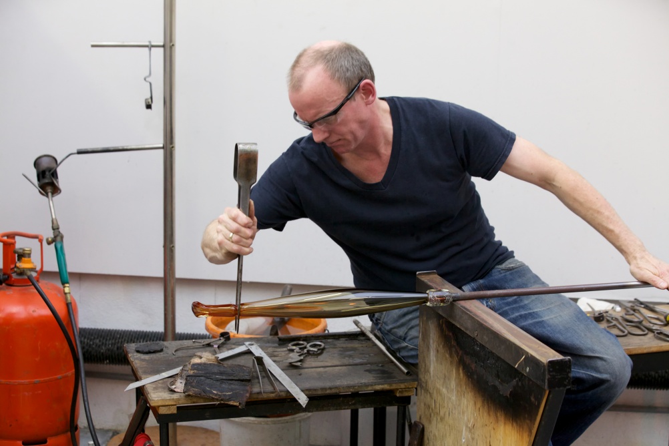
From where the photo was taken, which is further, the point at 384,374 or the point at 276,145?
the point at 276,145

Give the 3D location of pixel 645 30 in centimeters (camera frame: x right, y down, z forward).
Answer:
(135, -84, 272)

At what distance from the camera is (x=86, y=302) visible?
3184 mm

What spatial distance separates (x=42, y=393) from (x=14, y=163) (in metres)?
1.18

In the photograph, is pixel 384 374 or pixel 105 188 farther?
pixel 105 188

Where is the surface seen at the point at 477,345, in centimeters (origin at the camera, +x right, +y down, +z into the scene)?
(36, 31, 157)

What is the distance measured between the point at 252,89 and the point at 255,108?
88 millimetres

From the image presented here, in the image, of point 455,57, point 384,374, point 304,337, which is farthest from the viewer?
point 455,57

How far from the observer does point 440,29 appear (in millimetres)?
2756

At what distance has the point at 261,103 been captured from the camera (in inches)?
113

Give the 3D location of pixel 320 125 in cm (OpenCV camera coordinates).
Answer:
(-4, -30, 192)

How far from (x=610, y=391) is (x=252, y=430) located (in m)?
1.31

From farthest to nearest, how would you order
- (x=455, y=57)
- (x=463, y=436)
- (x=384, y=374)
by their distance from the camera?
(x=455, y=57), (x=384, y=374), (x=463, y=436)

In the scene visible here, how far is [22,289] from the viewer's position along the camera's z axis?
2531mm

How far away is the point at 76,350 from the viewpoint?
99.9 inches

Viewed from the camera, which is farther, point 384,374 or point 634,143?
point 634,143

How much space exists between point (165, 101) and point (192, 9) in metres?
0.52

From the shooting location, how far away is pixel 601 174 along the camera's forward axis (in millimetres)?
2807

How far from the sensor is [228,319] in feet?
8.57

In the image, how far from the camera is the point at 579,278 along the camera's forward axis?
287cm

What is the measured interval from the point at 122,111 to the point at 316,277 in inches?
47.1

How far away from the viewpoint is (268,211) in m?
2.14

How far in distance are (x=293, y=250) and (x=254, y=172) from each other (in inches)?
63.0
